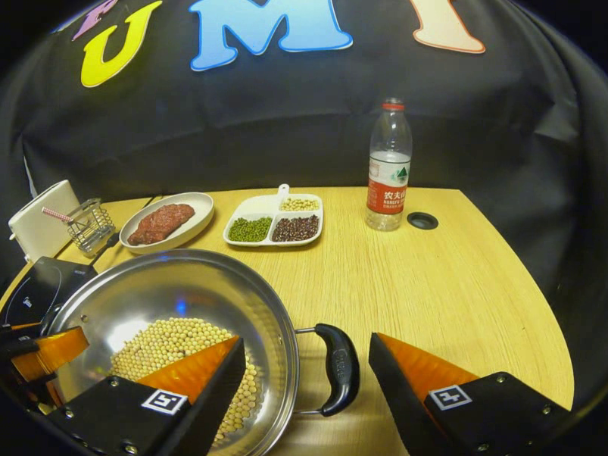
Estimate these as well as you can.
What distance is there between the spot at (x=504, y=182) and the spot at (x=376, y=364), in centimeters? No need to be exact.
I'd say 58 cm.

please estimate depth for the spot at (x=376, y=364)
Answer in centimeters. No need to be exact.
Estimated at 12 cm.

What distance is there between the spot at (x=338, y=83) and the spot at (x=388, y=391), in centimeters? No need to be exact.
Looks like 52 cm.

